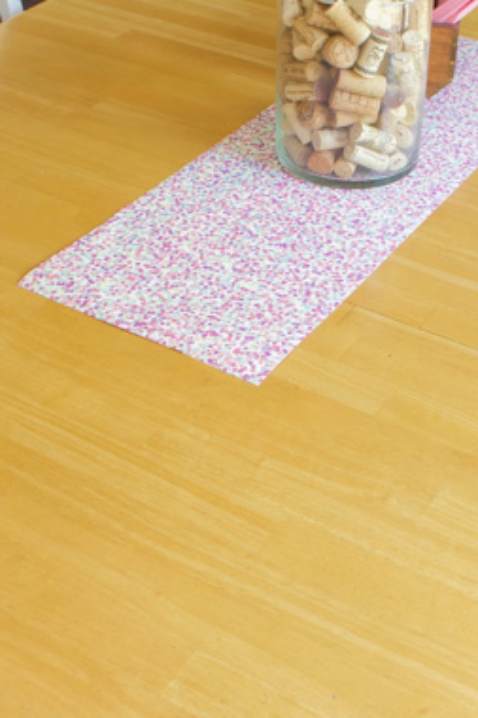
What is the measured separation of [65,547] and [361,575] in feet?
0.64

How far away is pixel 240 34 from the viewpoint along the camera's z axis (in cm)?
142

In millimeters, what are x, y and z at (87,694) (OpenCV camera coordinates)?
(-87, 194, 673)

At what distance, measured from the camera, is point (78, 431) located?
2.79ft

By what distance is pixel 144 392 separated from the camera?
887 millimetres

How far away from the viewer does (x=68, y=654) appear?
696mm

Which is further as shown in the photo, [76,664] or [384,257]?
[384,257]

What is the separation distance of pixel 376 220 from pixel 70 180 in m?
0.31

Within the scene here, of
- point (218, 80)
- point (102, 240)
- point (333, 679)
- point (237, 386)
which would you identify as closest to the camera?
point (333, 679)

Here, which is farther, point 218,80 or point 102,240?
point 218,80

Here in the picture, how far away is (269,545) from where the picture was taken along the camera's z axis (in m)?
0.76

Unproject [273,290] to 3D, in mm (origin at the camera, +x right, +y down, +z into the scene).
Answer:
(30, -60, 999)

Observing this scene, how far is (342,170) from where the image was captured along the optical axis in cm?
113

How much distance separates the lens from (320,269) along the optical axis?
102 centimetres

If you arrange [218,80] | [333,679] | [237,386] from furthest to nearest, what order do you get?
[218,80] → [237,386] → [333,679]

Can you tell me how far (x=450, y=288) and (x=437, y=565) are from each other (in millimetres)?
328

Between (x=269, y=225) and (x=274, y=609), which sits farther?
(x=269, y=225)

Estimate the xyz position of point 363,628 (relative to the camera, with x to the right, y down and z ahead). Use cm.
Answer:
(8, 17, 71)

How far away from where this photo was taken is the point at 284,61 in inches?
42.9

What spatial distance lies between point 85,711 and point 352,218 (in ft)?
1.92

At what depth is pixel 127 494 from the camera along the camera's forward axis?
31.6 inches

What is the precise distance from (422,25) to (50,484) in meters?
0.55

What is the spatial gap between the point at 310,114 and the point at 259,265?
0.18m
